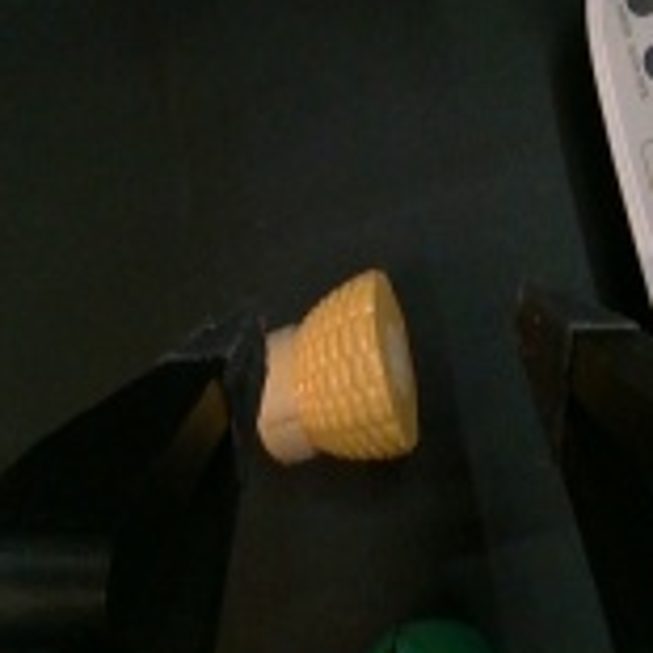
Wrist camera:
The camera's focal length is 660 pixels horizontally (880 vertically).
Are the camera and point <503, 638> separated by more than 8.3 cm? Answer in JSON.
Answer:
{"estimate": true}
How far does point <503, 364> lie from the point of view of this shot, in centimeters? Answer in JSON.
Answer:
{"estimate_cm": 18.9}
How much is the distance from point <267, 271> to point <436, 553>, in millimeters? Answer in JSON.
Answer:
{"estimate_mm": 79}
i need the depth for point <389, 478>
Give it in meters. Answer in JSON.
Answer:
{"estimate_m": 0.193}
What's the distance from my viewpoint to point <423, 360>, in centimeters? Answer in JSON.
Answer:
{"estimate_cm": 19.4}
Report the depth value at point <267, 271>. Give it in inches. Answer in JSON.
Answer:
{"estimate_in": 8.1}
